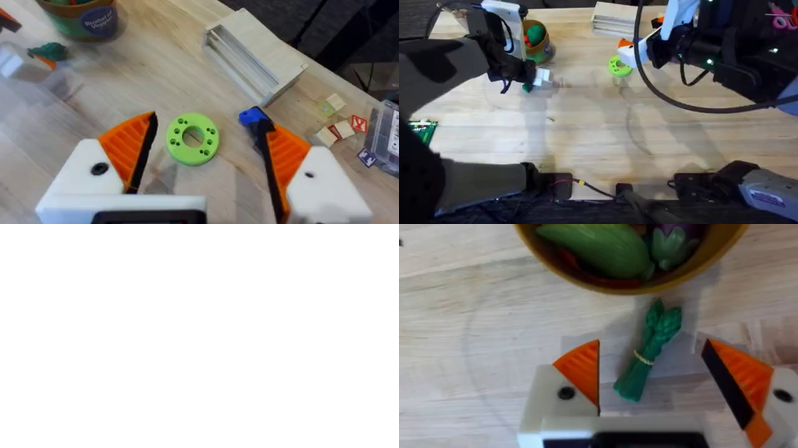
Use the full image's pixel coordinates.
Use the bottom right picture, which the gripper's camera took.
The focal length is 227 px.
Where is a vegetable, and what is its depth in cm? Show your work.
Location: (646, 351)
Edge pixels: (627, 398), (669, 309)
Span in the image = sqrt((669 - 627)**2 + (398 - 309)**2) = 98 px
True span ~ 8.9 cm
Depth = focal length * true span / span in the image = 227 * 8.9 / 98 = 20.6 cm
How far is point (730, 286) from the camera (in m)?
0.208
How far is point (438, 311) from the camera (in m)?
0.242
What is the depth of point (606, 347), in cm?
22.8
